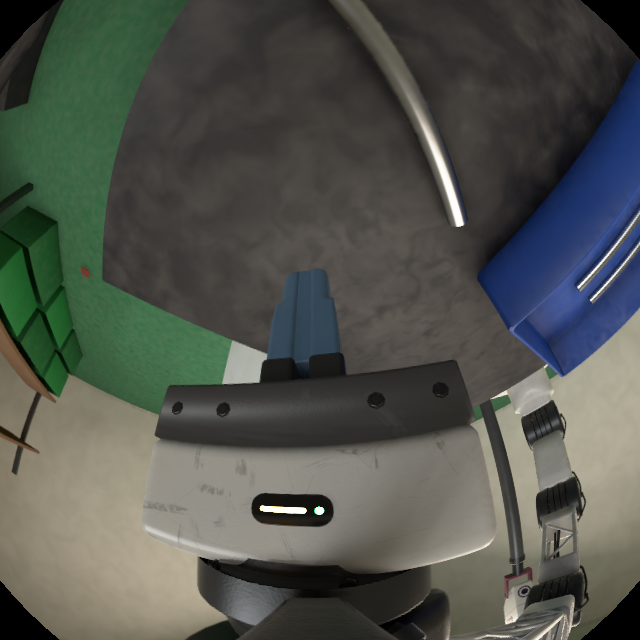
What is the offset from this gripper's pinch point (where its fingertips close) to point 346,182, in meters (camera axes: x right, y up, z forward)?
(0.027, 0.107, 0.060)

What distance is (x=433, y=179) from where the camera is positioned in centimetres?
17.3

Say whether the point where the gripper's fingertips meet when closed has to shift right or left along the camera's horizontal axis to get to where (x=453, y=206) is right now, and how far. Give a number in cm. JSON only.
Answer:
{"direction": "right", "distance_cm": 12.2}

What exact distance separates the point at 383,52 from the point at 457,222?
0.159m

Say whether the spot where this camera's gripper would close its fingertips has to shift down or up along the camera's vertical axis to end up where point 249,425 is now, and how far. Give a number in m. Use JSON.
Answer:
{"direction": "down", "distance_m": 0.040}

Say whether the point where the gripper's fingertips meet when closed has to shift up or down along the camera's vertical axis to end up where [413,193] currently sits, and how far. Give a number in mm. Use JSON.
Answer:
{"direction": "up", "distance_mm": 104}

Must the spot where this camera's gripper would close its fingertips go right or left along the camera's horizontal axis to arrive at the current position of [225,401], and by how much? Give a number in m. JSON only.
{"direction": "left", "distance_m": 0.024}

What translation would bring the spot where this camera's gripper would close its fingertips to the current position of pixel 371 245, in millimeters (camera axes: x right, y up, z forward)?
(56, 64, 108)

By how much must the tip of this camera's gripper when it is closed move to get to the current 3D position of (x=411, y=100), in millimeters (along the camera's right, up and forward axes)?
(68, 143, -13)

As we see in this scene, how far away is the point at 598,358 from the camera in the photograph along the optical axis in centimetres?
192.6

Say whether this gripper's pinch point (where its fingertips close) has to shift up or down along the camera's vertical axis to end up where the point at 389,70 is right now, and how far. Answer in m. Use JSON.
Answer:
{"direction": "up", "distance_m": 0.158}

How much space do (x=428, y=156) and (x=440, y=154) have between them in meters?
0.010

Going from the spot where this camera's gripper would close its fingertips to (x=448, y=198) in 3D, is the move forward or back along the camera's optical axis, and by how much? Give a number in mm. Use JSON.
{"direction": "forward", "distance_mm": 47}

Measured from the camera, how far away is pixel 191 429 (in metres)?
0.062

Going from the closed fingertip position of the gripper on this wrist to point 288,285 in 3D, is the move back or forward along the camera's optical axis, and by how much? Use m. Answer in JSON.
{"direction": "back", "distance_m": 0.021}

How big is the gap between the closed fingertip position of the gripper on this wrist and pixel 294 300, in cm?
3.0

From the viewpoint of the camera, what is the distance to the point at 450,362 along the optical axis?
64 millimetres

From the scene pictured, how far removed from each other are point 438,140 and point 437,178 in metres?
0.035

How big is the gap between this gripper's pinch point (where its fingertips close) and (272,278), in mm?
149

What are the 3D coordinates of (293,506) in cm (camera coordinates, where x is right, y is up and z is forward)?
(-0.6, -4.1, 4.4)
